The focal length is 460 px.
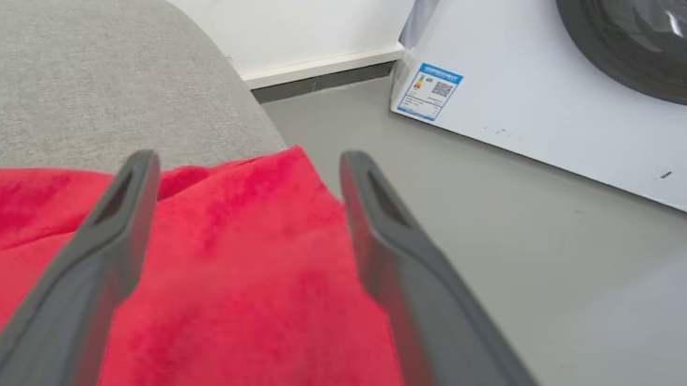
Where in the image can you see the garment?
(227, 312)

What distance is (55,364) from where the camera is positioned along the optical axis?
0.059m

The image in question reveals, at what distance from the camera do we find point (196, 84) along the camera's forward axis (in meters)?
0.304

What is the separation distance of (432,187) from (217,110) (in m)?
0.595

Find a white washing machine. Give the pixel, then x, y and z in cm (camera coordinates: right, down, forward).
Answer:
(632, 21), at (37.4, -22.7, 65.3)

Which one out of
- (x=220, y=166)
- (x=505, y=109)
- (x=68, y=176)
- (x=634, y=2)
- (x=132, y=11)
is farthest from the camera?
(x=505, y=109)

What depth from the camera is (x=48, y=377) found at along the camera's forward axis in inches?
2.25

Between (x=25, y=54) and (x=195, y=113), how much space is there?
12.2cm

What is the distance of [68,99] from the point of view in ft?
0.817

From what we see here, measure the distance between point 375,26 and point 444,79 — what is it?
0.480ft

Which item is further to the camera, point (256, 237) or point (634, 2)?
point (634, 2)

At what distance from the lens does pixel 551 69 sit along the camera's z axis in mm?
766

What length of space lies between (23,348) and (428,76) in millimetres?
784

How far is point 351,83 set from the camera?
0.950 m

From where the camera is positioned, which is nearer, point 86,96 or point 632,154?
point 86,96

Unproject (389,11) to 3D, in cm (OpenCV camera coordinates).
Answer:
(7.9, -31.1, 78.8)

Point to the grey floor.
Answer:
(585, 312)

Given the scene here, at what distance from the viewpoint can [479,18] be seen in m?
0.701

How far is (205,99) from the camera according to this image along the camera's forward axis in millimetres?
297

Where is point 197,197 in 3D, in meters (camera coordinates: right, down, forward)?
(-0.075, 0.003, 0.232)
